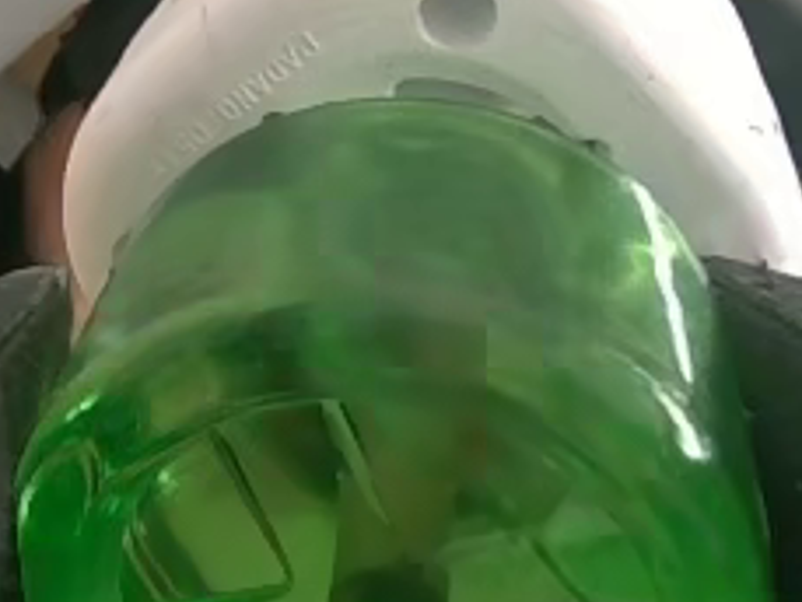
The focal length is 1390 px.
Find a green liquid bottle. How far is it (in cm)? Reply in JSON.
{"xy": [397, 540], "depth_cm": 7.7}
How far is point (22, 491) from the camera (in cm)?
7.7
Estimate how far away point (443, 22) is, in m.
0.104
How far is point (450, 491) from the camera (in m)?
0.074
